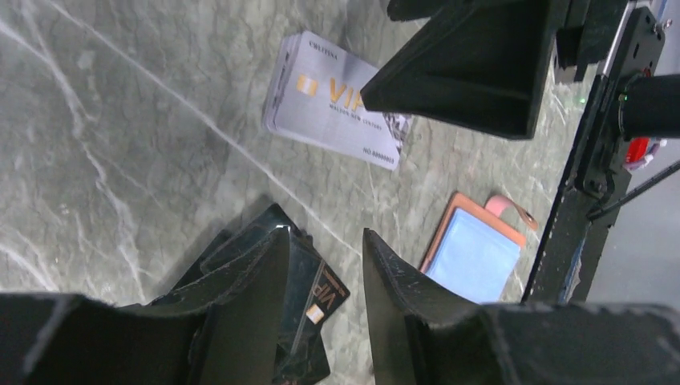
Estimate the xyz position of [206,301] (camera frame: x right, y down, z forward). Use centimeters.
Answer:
(-2.8, 2.2, 7.2)

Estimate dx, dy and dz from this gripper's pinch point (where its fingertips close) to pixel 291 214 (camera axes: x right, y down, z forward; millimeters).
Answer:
(-23, -5, 61)

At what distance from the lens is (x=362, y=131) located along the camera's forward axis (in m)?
0.21

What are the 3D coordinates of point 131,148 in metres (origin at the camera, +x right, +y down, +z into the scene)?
(-0.099, -0.022, 0.165)

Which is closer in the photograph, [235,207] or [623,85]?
[235,207]

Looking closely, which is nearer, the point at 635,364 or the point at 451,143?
the point at 635,364

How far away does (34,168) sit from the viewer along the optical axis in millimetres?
148

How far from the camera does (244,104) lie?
0.611 ft

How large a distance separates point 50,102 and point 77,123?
0.01 meters

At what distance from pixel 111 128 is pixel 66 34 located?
0.04 metres

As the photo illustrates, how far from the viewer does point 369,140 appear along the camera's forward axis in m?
0.21

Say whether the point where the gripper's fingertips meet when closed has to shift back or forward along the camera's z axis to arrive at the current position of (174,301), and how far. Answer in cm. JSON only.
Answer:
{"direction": "back", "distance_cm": 7.9}

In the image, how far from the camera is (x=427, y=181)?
26.0cm

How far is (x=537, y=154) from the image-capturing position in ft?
1.05

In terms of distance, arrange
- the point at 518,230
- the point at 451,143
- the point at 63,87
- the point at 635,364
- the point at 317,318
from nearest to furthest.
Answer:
the point at 635,364 < the point at 63,87 < the point at 317,318 < the point at 451,143 < the point at 518,230

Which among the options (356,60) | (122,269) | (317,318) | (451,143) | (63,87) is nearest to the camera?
(63,87)

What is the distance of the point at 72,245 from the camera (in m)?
0.16

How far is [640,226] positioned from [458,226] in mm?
359

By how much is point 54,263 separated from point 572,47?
246 mm

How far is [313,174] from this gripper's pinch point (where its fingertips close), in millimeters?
71

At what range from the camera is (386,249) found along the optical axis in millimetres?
115

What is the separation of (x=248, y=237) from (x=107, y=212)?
0.225 ft

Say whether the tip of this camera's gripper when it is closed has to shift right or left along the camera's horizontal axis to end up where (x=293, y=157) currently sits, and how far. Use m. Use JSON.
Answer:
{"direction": "left", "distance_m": 0.021}

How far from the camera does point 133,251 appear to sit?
0.17 metres

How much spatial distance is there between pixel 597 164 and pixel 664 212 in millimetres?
245

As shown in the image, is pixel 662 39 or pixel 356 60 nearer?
pixel 356 60

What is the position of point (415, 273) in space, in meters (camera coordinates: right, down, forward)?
(0.021, 0.022, 0.095)
